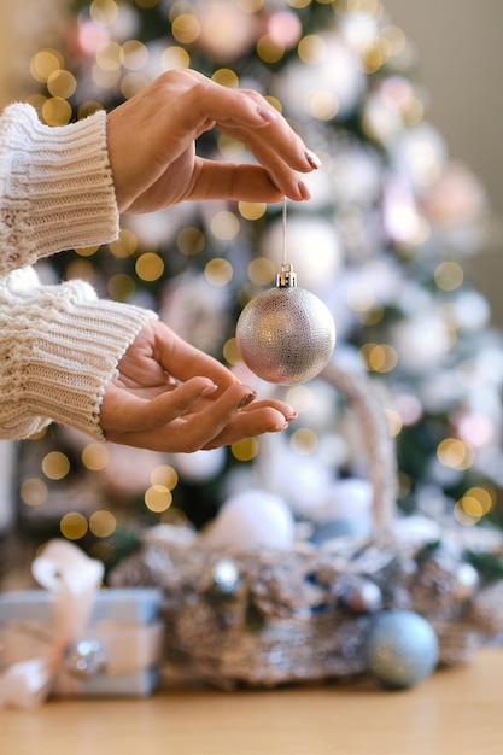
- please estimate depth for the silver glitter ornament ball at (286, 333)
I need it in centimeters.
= 85.8
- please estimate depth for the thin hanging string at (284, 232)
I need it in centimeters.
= 90.5
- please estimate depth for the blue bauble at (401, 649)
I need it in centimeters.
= 129.2
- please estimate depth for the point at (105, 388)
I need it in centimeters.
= 84.4
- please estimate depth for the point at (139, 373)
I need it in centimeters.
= 89.7
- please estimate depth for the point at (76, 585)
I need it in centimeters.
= 131.4
